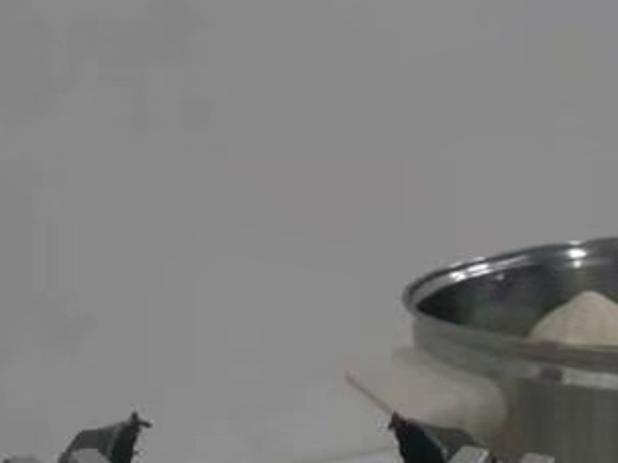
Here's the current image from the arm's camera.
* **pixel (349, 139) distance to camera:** 67.4 cm.
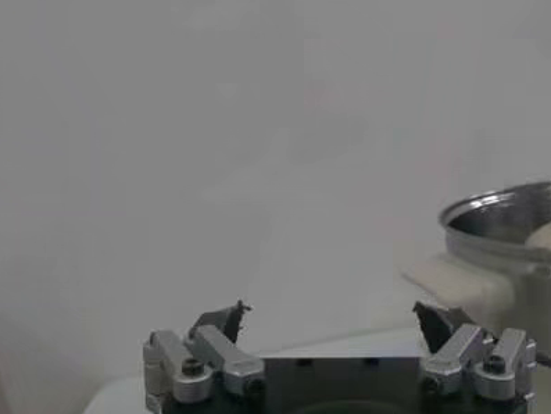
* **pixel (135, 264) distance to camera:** 67.2 cm.
